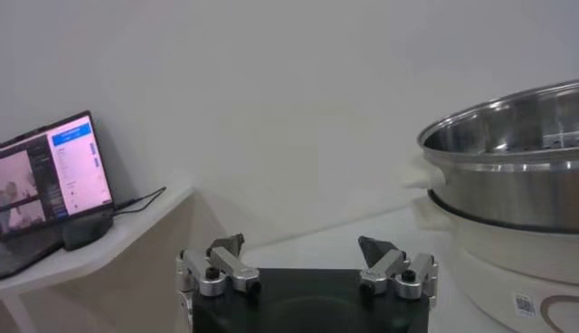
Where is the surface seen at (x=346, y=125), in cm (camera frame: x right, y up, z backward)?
(12.4, 10.1, -65.6)

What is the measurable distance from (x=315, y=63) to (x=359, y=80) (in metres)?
0.101

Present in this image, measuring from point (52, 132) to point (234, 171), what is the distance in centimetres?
46.5

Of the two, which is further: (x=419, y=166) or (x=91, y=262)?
(x=91, y=262)

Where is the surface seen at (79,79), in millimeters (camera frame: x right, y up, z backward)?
(-505, 221, -709)

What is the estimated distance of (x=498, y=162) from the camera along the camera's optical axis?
0.872 feet

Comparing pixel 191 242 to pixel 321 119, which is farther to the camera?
pixel 191 242

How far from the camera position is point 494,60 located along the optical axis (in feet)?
1.948

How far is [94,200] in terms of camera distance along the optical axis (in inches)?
27.90

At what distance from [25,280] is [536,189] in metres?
0.630

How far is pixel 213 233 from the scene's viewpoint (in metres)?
0.758

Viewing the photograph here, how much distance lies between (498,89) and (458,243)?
419 millimetres

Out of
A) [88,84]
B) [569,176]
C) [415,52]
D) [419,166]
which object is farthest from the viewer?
[88,84]

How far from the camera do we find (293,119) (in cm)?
66.8

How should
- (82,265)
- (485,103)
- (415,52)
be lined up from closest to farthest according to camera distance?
(82,265), (485,103), (415,52)

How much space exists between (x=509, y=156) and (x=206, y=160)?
602 millimetres

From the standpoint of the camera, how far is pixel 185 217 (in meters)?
0.759

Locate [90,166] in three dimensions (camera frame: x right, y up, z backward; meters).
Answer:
(-0.479, 0.013, -0.710)

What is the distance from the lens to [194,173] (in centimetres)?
72.7

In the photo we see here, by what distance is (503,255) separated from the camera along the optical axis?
0.295 m

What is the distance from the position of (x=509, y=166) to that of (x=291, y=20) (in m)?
0.513

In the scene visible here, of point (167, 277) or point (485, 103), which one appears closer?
point (485, 103)

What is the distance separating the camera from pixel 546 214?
250 mm
